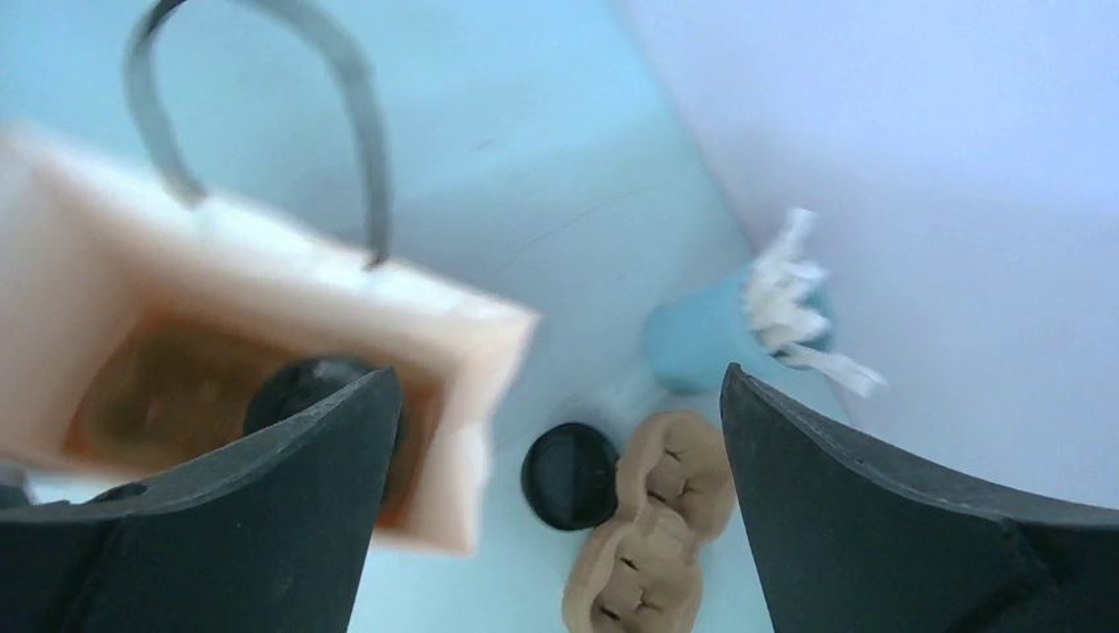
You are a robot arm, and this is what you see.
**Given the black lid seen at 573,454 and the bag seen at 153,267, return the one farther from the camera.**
The black lid is further.

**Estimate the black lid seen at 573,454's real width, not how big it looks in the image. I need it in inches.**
It's about 3.4 in across.

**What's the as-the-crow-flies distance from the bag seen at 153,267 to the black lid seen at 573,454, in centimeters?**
Best guess: 34.7 cm.

